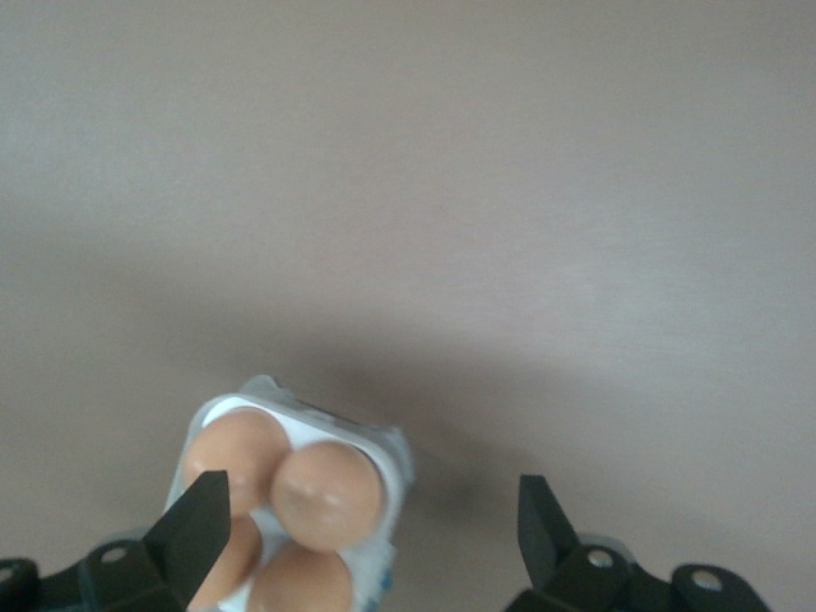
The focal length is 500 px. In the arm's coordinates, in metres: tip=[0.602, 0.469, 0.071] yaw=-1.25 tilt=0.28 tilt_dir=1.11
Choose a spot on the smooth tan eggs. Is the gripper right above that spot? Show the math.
Smooth tan eggs: pixel (325, 491)
Spot straight below the gripper: (419, 442)
Error right in the picture ≈ -0.026 m
Error up in the picture ≈ -0.009 m
Picture right, in the arm's axes = (cos(yaw), sin(yaw)) = (cos(-1.25), sin(-1.25)) = (0.315, -0.949)
Picture up, in the arm's axes = (-sin(yaw), cos(yaw)) = (0.949, 0.315)
Move = error right × picture right + error up × picture up = -0.026 × (0.315, -0.949) + (-0.009) × (0.949, 0.315) = (-0.017, 0.022) m
Target = tip + move = (0.602, 0.469) + (-0.017, 0.022) = (0.585, 0.491) m
Distance to move = √((-0.017)² + 0.022²) = 0.028 m
Lined up (within 0.02 m)? 0.028 ≥ 0.02, so no
